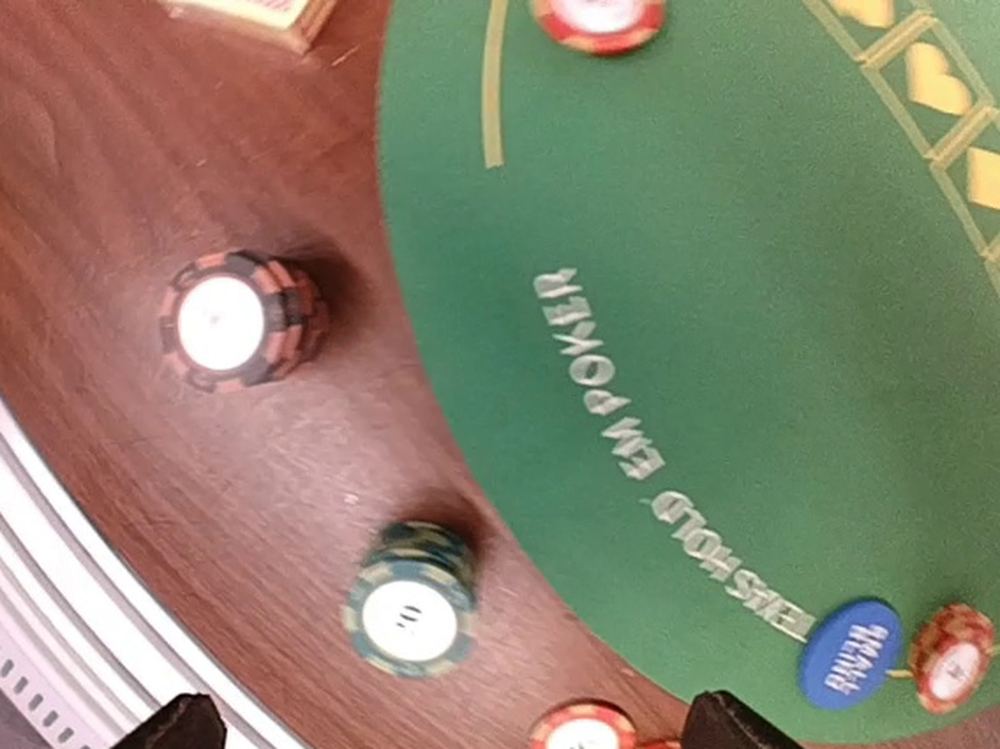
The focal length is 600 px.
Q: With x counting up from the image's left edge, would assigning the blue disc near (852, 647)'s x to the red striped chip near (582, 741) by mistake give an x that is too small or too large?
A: too large
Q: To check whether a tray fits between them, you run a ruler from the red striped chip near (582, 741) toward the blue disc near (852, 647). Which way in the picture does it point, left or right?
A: right
